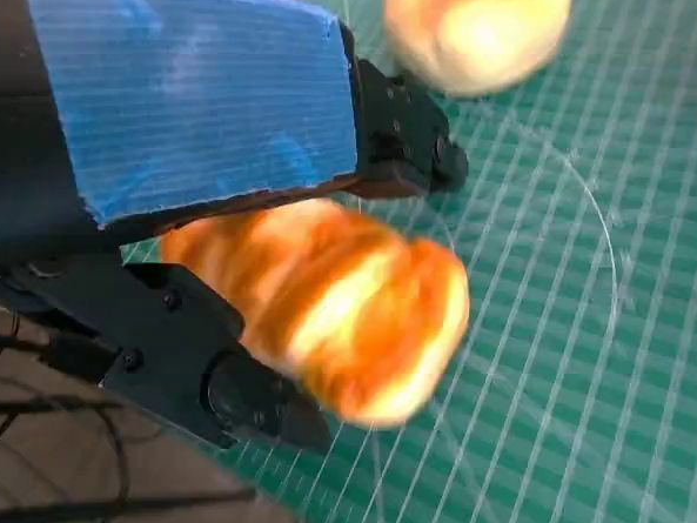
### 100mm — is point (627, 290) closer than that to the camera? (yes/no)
No

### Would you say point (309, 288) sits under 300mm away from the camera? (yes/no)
Yes

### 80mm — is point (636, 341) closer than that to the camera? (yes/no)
No

